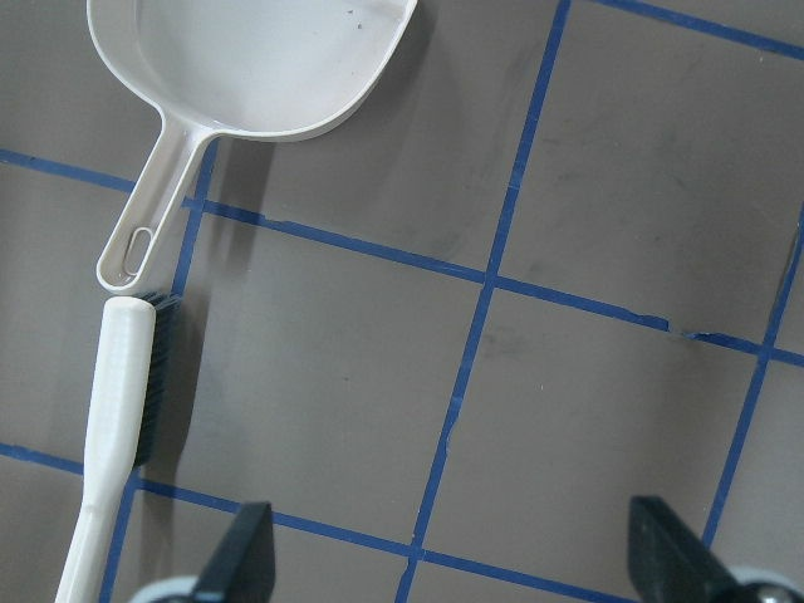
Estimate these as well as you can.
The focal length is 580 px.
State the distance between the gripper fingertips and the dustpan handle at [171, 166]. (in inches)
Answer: roughly 13 in
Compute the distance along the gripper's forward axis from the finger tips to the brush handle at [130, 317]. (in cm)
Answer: roughly 26 cm
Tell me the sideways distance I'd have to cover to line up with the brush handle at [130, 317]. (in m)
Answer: left: 0.21 m
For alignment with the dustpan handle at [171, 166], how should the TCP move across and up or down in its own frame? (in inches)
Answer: left: 7 in, up: 5 in
